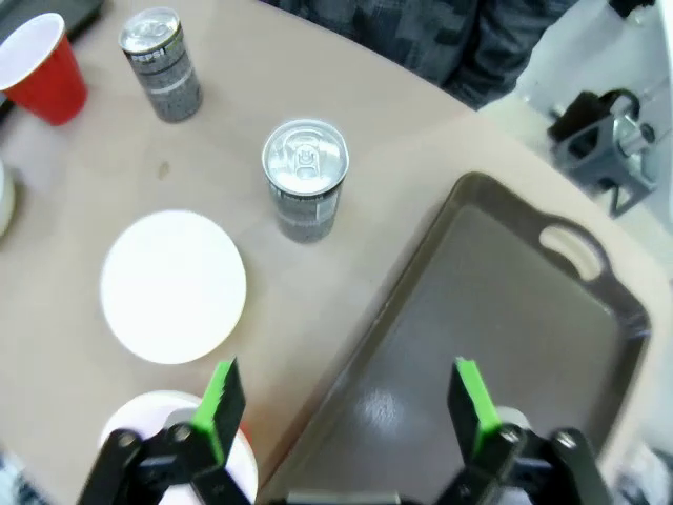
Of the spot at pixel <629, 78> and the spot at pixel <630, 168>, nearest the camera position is the spot at pixel <630, 168>.
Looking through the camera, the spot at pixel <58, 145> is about 321 mm away.
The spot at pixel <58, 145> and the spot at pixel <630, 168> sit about 1514 mm from each other.
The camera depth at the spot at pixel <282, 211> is 256 mm.
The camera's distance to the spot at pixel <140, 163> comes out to 325 mm.
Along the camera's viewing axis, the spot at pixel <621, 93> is 1144 mm out.
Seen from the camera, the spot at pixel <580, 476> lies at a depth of 70 mm.
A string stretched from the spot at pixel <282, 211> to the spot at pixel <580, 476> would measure 228 mm.
